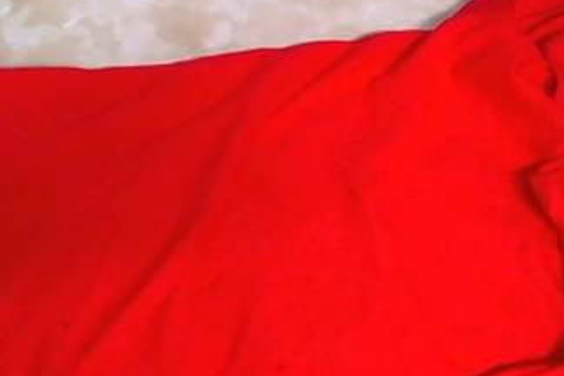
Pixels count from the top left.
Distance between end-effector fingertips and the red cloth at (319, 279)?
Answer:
That's about 28.5 centimetres.
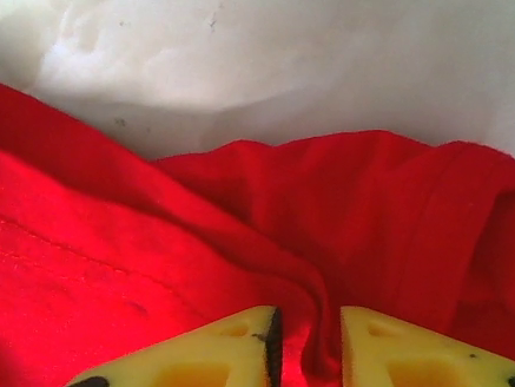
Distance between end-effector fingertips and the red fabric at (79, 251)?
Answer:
That's about 5.0 centimetres.
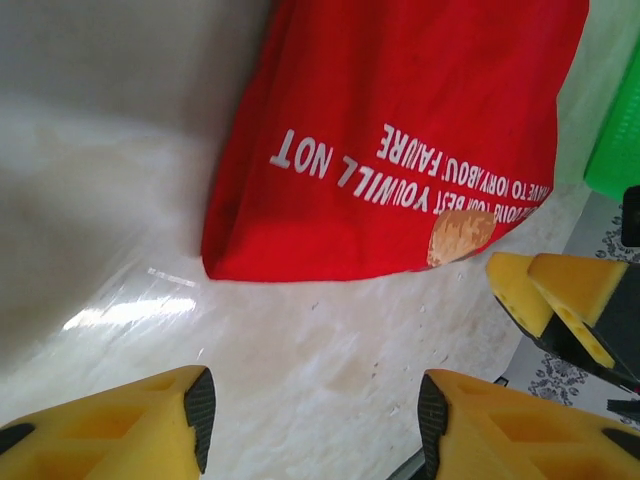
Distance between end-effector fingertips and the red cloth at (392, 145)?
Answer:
That's about 7.4 centimetres.
